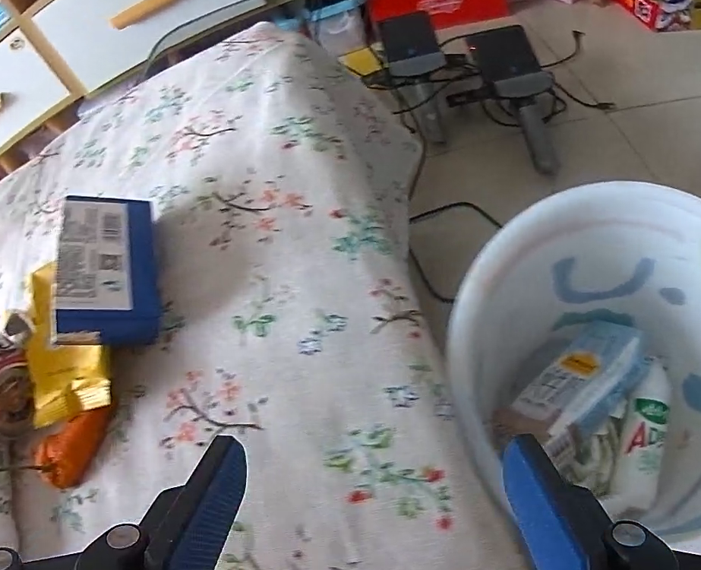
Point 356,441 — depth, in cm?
17.7cm
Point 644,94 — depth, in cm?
63.2cm
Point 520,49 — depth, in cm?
56.5cm
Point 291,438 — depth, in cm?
18.5cm
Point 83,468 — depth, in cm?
20.3cm
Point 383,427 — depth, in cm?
17.7cm
